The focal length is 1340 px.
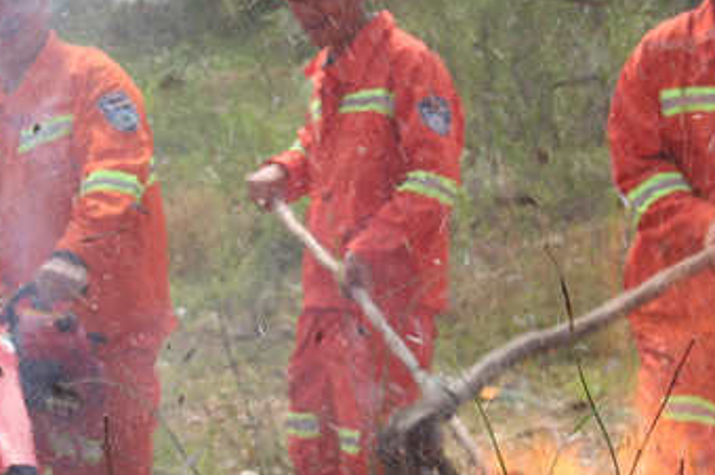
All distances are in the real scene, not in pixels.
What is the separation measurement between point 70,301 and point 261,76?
3389mm

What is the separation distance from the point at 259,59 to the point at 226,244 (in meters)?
1.00

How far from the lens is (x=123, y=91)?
14.1 ft

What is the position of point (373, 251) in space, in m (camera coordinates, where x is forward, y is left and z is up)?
(4.50, -0.05, -0.05)

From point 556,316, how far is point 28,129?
8.82 ft

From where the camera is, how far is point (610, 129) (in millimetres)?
4499

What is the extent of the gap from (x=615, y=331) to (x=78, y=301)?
271 cm

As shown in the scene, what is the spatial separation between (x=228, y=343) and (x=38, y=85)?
98.2 inches

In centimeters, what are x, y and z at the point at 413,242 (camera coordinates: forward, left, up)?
(456, -18, -2)

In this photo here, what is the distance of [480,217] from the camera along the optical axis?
7.27m

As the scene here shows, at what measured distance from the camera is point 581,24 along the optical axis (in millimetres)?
8064

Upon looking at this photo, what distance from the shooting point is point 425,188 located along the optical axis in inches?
178

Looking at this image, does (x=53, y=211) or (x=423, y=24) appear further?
(x=423, y=24)

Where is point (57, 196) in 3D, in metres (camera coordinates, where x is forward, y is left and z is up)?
(4.34, 0.98, 0.14)

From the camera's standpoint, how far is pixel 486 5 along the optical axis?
786cm

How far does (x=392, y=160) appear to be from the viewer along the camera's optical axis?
472cm

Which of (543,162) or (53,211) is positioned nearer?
(53,211)

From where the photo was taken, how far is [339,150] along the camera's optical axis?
15.7ft

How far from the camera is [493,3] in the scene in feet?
26.0

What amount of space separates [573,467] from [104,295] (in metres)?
1.97
